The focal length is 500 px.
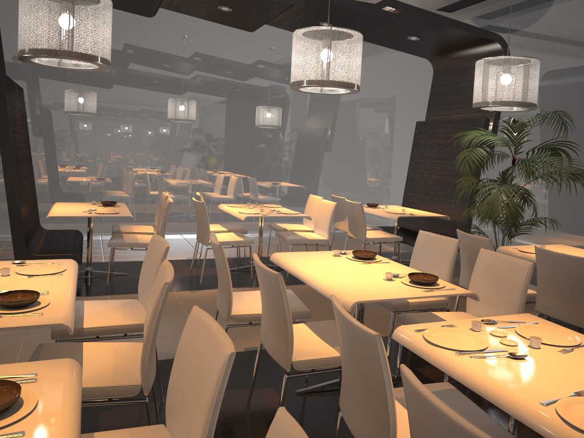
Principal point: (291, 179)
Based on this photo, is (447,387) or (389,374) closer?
(389,374)

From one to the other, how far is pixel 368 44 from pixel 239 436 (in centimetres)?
757

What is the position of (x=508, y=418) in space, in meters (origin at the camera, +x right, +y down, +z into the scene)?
(1.21, 1.33, 2.81)

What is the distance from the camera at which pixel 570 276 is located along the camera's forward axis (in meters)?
3.20

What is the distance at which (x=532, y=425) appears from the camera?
142 centimetres

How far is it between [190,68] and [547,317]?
19.6 ft

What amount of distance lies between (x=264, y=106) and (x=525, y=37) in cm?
408

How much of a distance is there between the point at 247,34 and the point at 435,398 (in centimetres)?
755

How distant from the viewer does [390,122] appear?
9.21 metres

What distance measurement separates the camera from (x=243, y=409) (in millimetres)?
2769

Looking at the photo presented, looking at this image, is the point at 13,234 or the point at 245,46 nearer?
the point at 13,234

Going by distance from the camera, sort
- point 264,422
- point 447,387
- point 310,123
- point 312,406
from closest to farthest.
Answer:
point 447,387, point 264,422, point 312,406, point 310,123

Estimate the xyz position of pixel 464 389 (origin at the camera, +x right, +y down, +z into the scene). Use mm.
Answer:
(1073, 1309, 3136)

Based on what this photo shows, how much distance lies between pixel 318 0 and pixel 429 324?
13.5 feet

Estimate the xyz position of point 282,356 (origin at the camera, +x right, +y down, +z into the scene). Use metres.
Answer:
(-0.05, 0.83, 2.37)

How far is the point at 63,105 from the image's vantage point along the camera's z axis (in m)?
7.17

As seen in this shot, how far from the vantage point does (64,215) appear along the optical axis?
15.4ft

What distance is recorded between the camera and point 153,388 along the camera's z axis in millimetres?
2469

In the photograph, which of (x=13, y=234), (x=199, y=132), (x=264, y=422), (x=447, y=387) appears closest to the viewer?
(x=447, y=387)

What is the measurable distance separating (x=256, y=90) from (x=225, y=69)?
0.61 meters

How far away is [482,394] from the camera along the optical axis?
1608 millimetres

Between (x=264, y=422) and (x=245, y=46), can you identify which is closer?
(x=264, y=422)

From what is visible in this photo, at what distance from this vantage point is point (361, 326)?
1643mm
